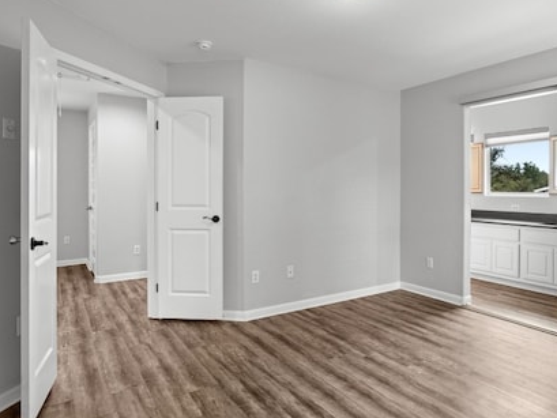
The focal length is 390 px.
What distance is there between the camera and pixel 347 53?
11.8 feet

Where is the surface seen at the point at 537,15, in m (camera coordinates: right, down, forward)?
(1.91, -1.42, 2.60)

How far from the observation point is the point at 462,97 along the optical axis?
4069 millimetres

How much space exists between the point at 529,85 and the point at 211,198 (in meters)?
3.26

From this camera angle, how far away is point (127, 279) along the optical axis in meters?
5.89

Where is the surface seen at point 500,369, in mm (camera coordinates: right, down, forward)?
(1622, 1168, 2737)

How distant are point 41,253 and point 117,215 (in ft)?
11.3

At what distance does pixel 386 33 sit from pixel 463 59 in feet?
3.62

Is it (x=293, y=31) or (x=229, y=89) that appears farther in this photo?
(x=229, y=89)

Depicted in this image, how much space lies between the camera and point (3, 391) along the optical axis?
258 cm

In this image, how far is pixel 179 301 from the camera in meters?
4.05

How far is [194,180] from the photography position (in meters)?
3.99

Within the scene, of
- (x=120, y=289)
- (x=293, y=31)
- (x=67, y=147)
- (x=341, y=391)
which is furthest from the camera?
(x=67, y=147)

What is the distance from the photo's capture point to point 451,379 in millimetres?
2637

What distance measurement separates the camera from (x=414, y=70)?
4.01 m

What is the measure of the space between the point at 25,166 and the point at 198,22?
5.35 feet

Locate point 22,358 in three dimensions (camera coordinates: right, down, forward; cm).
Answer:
(-133, 78, 229)

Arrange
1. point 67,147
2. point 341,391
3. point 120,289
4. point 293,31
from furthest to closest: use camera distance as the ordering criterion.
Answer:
point 67,147 > point 120,289 > point 293,31 > point 341,391

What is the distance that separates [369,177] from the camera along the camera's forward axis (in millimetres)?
4767

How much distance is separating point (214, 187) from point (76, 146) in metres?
4.43

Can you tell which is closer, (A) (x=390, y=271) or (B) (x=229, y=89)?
(B) (x=229, y=89)

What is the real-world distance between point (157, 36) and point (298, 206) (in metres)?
2.11

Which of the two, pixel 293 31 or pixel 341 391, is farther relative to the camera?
pixel 293 31
